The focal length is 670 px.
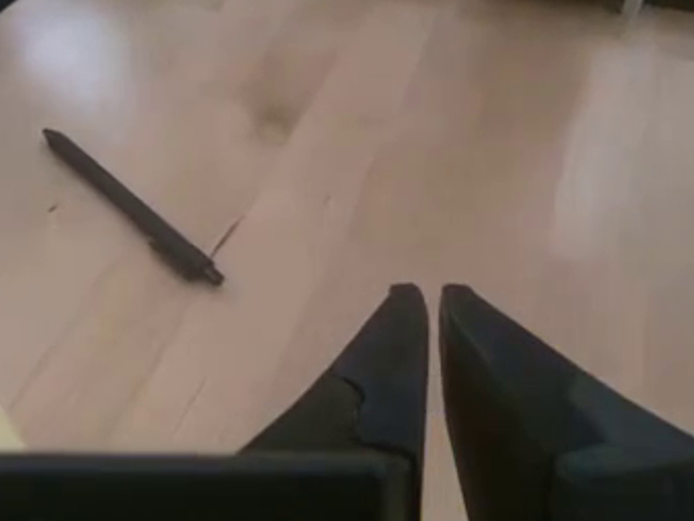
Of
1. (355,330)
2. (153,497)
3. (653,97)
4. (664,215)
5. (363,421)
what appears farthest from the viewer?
(653,97)

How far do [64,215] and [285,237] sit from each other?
4.30 inches

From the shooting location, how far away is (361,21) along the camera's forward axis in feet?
1.444

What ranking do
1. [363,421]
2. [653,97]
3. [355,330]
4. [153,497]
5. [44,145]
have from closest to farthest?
[153,497], [363,421], [355,330], [44,145], [653,97]

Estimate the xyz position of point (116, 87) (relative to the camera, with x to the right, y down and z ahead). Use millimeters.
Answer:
(-136, -102, 394)

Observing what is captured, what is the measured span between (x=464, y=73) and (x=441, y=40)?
3.6 cm

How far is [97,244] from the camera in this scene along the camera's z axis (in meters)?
0.318

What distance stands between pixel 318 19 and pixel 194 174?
0.160 meters

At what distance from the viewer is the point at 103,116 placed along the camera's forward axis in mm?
377

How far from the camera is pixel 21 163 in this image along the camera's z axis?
35.2 centimetres

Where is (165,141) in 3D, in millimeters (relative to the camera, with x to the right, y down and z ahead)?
(-98, -65, 363)

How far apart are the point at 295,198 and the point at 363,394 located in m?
0.271

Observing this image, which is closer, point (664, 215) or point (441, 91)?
point (664, 215)

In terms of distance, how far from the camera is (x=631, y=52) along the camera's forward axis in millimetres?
422

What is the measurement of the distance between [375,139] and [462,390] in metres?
0.289

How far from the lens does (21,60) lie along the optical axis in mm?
410

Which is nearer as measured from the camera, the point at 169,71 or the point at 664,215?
the point at 664,215

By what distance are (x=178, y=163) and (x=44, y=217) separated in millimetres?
70

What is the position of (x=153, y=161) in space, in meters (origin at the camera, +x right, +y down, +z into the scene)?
(-0.102, -0.052, 0.353)

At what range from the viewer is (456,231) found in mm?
325

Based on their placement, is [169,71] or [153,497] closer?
[153,497]

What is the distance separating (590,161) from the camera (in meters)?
0.357

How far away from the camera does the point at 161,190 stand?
34.0 centimetres
